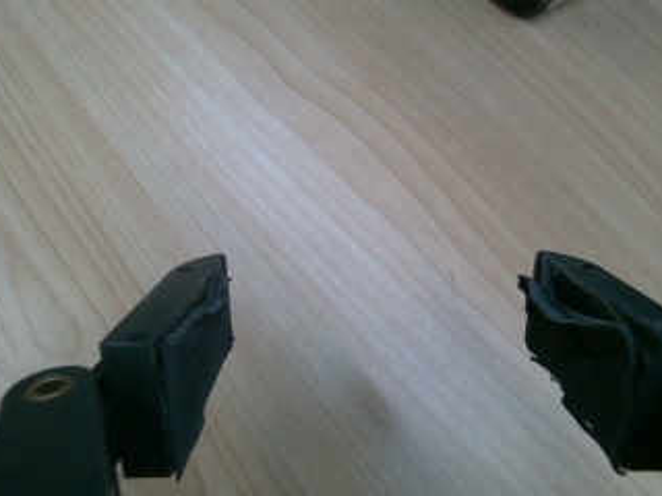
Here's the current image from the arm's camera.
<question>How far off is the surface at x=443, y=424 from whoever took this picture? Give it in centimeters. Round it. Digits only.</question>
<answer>13</answer>
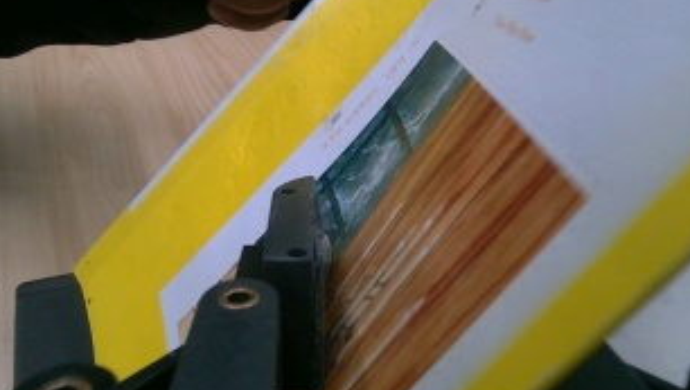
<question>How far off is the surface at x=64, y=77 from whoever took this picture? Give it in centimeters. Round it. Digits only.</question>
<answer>40</answer>
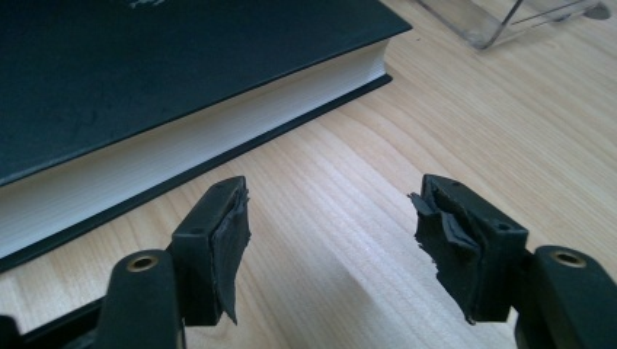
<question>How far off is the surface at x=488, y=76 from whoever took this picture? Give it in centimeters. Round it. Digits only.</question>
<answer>21</answer>
